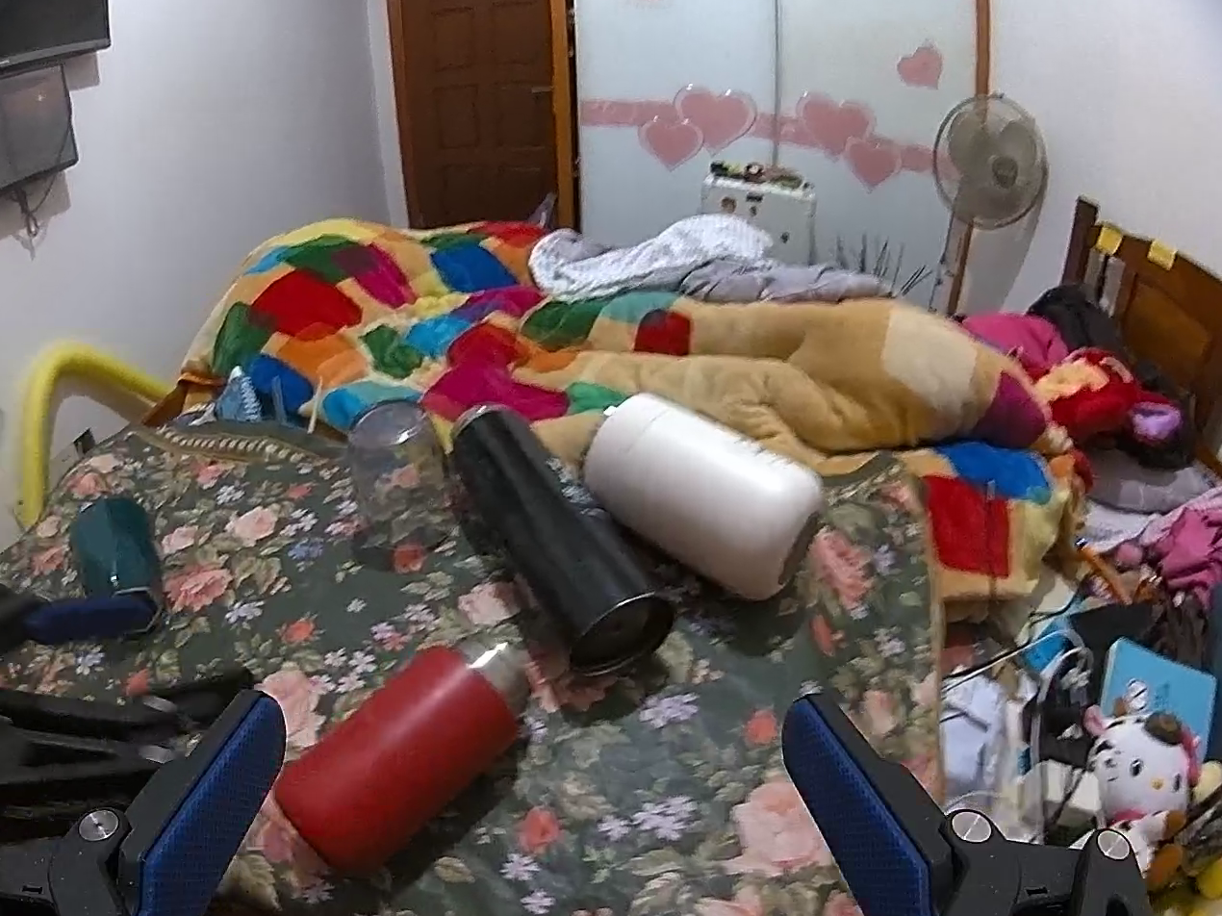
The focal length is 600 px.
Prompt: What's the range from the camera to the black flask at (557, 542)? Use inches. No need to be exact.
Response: 12in from the camera.

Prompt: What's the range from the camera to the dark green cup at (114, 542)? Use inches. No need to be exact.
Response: 14in from the camera.

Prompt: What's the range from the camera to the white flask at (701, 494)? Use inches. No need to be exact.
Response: 13in from the camera.

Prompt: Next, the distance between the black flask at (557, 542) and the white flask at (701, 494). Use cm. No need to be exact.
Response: Estimated: 8cm.

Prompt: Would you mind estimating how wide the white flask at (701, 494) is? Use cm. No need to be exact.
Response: 8cm, roughly.

